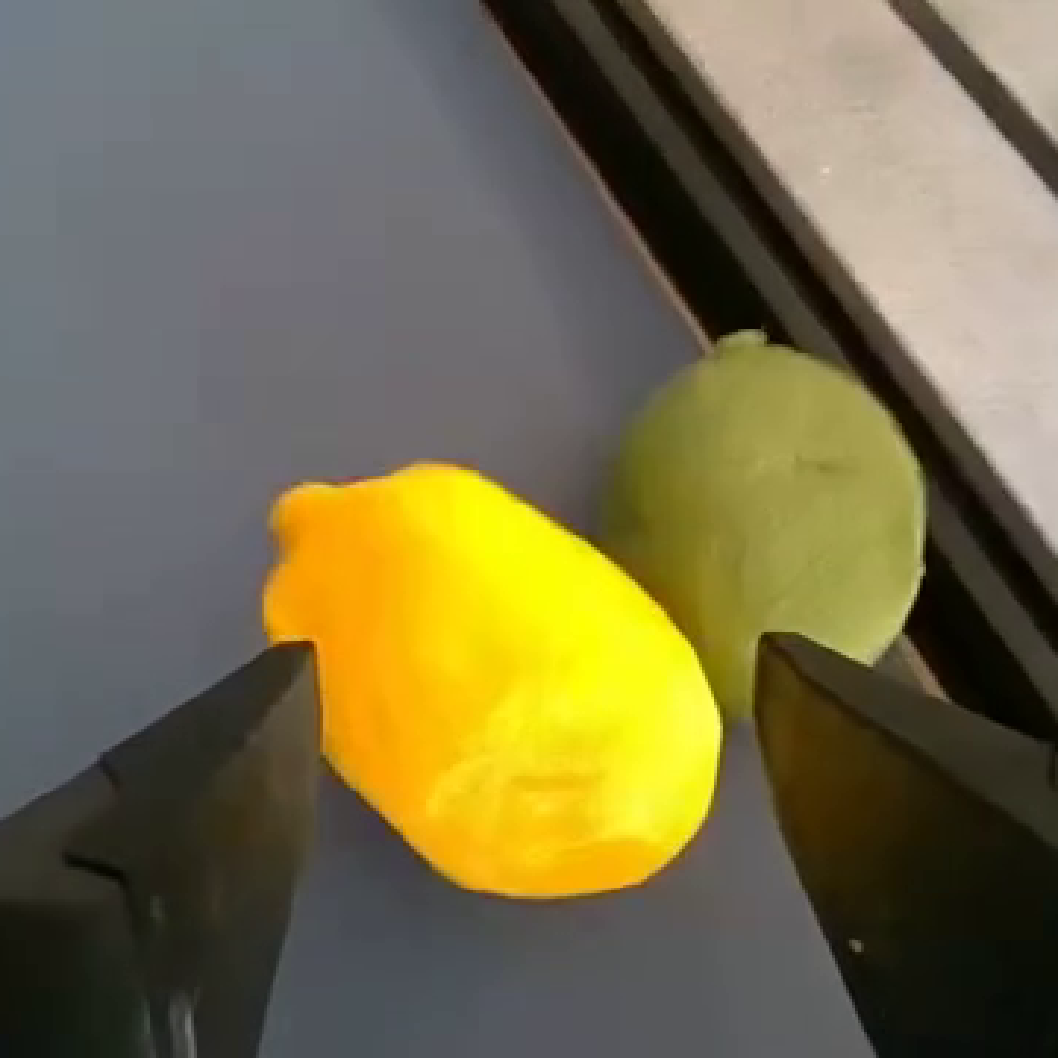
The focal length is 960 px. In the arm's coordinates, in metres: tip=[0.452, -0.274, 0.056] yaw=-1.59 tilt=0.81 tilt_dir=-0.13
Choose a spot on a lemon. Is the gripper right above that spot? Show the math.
Lemon: at (498, 683)
Going straight down, the gripper lands at: (509, 708)
Offset right in the picture ≈ -0.001 m
Offset up in the picture ≈ 0.003 m
Picture right, in the arm's axes = (cos(yaw), sin(yaw)) = (cos(-1.59), sin(-1.59)) = (-0.019, -1.000)
Picture up, in the arm's axes = (-sin(yaw), cos(yaw)) = (1.000, -0.019)
Move = offset right * picture right + offset up * picture up = -0.001 * (-0.019, -1.000) + 0.003 * (1.000, -0.019) = (0.003, 0.001) m
Goal = tip + move = (0.452, -0.274) + (0.003, 0.001) = (0.455, -0.273) m
Distance to move = sqrt(0.003^2 + 0.001^2) = 0.003 m
Lined up (within 0.02 m)? 0.003 < 0.02, so yes
